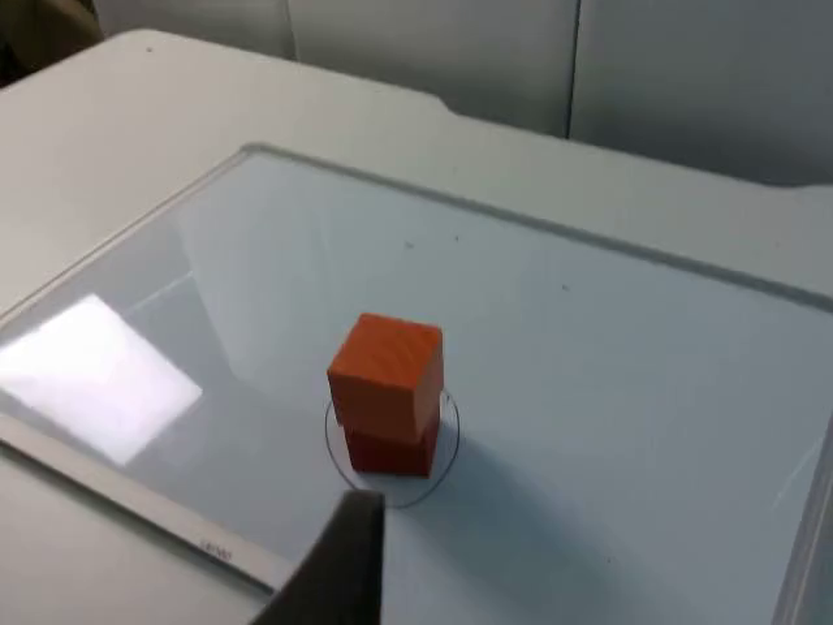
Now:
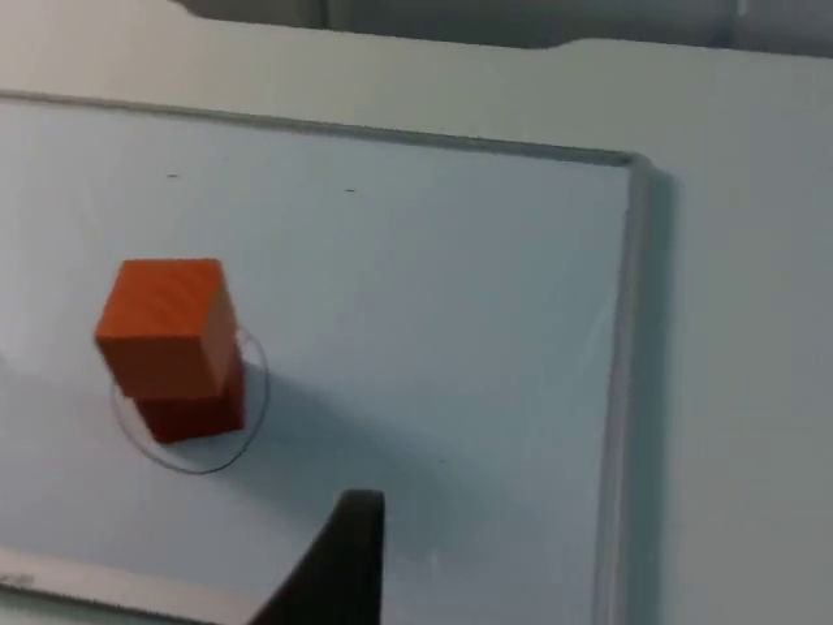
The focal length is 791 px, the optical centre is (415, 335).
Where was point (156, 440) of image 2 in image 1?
[354, 467]
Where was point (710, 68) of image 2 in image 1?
out of view
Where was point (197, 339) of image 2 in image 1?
[410, 391]
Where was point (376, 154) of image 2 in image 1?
[598, 257]
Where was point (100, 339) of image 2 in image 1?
[331, 373]
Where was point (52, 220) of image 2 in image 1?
[309, 266]
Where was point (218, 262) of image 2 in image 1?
[439, 330]
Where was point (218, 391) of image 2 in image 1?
[416, 440]
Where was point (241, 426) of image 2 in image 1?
[427, 475]
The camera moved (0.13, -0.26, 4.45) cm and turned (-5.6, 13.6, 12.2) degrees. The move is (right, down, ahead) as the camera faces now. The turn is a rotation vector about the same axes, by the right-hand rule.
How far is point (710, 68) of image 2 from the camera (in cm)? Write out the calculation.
Same point in image 1: out of view, so can't triangulate
Estimated depth ≈ 68.3 cm
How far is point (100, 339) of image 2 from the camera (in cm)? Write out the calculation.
Same point in image 1: (331, 373)
Lens distortion: small
Corrected for the turn = (331, 373) rotated by (5.6, -13.6, -12.2) degrees = (136, 334)
Shift in x = 136 - 100 = 36 px
Pixels from centre = 136 - 415 = -279 px
Depth = (focal length · move right - pixels from centre · move ahead) / shift = (791 · 0.13 - (-279) · 4.45) / 36 = (102.83 - (-1241.55)) / 36 = 1344.38 / 36 = 37.3 cm
